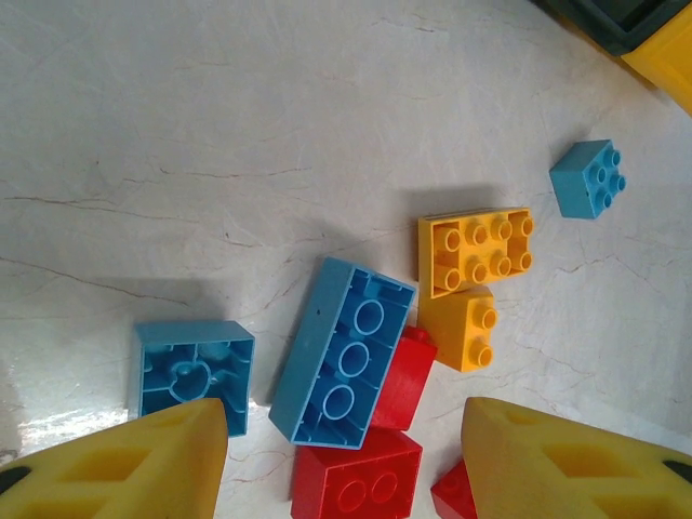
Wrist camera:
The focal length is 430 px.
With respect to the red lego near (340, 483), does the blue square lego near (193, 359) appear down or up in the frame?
up
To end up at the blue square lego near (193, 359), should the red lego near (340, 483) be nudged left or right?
left
